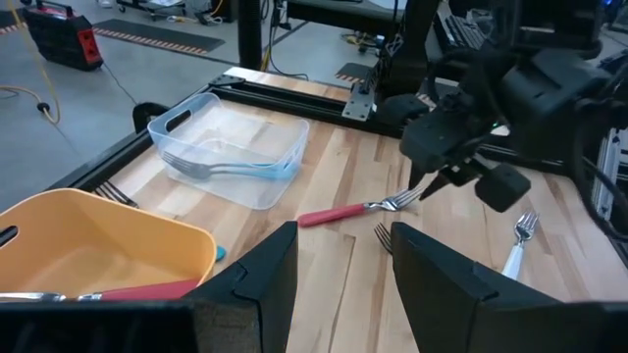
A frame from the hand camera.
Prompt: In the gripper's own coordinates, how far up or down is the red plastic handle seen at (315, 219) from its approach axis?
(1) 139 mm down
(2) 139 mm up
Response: 1

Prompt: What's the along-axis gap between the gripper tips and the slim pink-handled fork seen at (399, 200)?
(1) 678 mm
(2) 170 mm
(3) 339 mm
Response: 3

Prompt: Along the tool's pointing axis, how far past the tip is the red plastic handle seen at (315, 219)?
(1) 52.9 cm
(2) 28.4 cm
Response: 2

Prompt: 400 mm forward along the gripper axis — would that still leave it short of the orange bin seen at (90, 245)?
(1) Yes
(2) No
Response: 2

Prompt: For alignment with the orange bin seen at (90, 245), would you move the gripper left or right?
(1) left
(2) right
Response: 1

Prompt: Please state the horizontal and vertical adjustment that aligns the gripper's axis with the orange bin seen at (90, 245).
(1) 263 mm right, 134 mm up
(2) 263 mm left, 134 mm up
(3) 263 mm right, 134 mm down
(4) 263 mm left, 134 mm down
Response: 4

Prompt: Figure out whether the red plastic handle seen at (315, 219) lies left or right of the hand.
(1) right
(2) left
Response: 2

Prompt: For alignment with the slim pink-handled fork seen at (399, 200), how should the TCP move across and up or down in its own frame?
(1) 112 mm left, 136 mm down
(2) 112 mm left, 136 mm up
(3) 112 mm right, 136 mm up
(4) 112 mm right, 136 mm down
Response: 4

